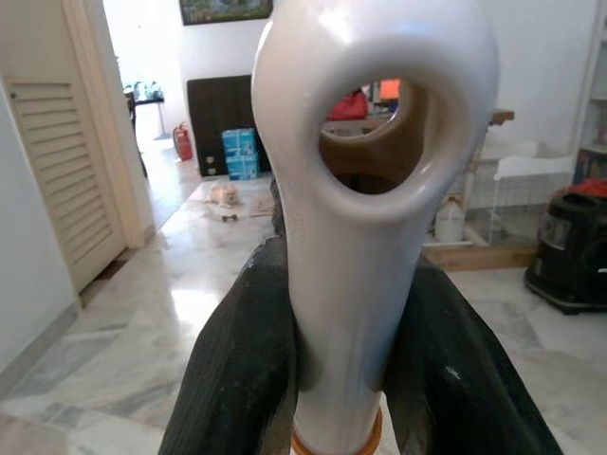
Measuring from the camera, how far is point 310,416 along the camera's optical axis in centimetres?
8.4

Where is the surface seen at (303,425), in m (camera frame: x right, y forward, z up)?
(-0.001, 0.088, -0.046)

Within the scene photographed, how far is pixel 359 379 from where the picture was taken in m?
0.074

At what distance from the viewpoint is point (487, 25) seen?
61 millimetres

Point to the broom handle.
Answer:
[360,238]

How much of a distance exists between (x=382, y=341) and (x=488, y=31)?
54mm

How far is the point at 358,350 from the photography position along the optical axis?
67 mm

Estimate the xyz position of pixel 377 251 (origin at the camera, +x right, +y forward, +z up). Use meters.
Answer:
(0.010, 0.056, -0.004)

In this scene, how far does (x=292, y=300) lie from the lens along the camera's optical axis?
65 millimetres

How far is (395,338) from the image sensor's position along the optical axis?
0.235 feet

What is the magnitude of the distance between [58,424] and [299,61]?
4.277ft

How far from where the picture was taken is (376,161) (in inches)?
2.54

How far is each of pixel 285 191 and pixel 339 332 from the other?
25 mm

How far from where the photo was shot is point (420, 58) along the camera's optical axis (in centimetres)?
5.7

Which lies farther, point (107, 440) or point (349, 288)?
point (107, 440)

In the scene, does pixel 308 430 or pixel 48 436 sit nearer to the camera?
pixel 308 430

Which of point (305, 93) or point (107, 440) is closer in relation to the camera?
point (305, 93)

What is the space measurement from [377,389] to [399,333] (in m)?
0.017
